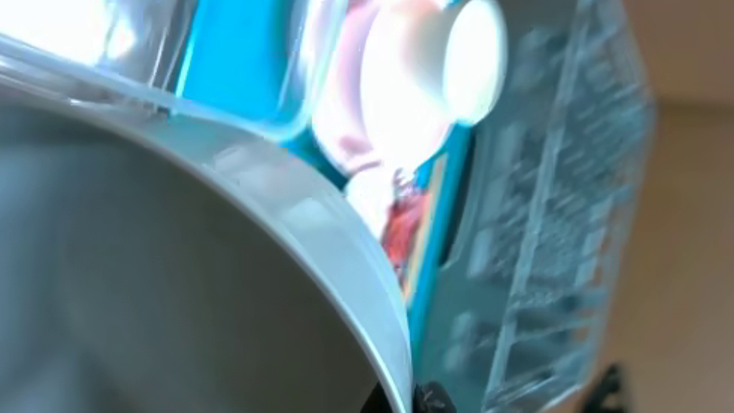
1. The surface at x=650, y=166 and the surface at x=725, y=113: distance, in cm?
About 17.6 centimetres.
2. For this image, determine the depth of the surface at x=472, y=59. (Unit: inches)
About 12.1 inches.
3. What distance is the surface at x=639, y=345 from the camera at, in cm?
About 101.2 centimetres.
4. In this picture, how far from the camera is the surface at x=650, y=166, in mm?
About 1036 millimetres.
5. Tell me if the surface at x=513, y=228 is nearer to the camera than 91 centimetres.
Yes.
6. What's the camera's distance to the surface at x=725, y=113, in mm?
About 959 millimetres.
